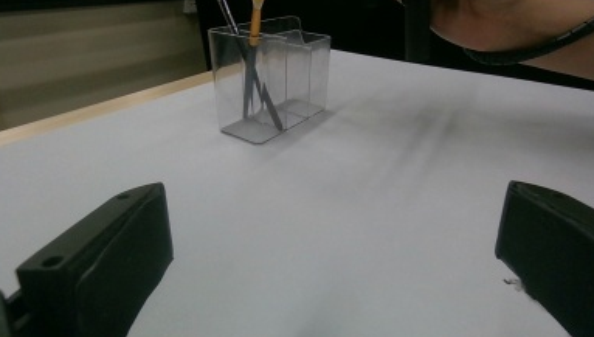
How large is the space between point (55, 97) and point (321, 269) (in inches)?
59.77

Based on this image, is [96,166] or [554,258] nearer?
[554,258]

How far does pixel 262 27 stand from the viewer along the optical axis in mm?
361

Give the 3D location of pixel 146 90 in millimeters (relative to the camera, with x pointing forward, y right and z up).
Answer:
(516, -230, 118)

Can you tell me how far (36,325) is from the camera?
0.178 feet

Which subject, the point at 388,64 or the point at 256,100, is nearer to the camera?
the point at 256,100

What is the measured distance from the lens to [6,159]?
29.9 cm

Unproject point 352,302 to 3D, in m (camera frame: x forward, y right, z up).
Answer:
(0.181, 0.030, -0.072)

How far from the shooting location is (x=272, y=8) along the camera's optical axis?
3.806 ft

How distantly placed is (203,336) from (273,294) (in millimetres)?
41

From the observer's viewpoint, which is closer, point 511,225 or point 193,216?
point 511,225

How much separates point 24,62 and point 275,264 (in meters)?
1.46

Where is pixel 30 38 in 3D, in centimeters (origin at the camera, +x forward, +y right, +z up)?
(120.0, -94.7, 46.2)

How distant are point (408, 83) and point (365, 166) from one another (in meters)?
0.27

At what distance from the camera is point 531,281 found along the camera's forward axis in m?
0.08

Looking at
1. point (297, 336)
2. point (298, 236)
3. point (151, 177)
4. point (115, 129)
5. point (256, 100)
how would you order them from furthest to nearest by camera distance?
point (115, 129), point (256, 100), point (151, 177), point (298, 236), point (297, 336)

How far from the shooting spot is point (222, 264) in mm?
202

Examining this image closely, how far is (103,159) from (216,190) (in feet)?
0.39

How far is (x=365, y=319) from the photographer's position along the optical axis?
17.2cm

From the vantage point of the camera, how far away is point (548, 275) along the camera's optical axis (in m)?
0.07

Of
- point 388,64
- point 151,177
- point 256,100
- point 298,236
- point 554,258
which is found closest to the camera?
point 554,258

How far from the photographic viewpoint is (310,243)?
219 millimetres

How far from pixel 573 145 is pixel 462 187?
0.17 m
